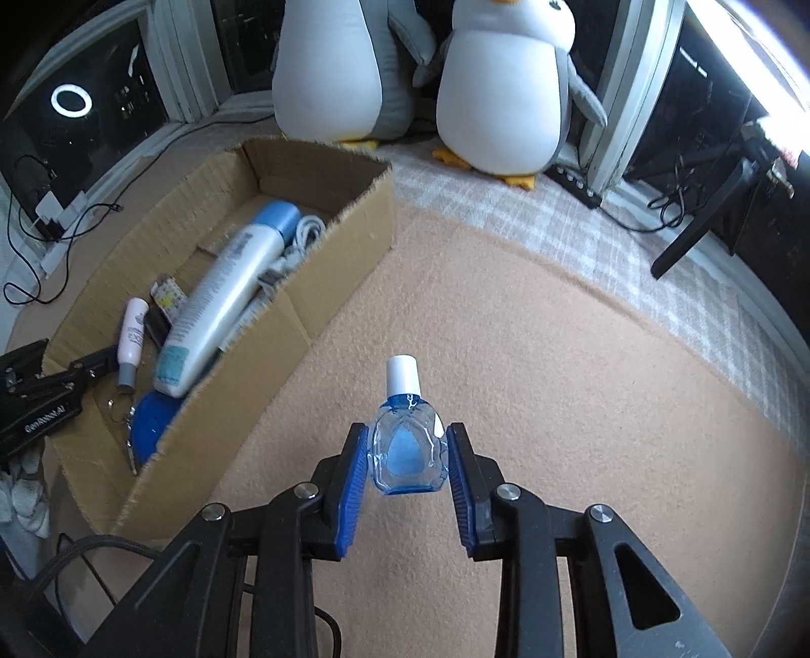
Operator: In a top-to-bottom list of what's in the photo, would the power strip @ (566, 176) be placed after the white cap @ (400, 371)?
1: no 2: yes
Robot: 1
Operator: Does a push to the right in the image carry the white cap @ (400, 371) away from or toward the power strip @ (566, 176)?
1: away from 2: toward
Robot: 2
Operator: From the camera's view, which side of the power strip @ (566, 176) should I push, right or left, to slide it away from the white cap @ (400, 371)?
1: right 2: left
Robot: 2
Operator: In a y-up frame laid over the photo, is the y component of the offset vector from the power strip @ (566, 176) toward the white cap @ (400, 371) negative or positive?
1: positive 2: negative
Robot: 2
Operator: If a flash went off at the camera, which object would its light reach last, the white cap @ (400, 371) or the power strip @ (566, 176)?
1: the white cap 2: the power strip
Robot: 2
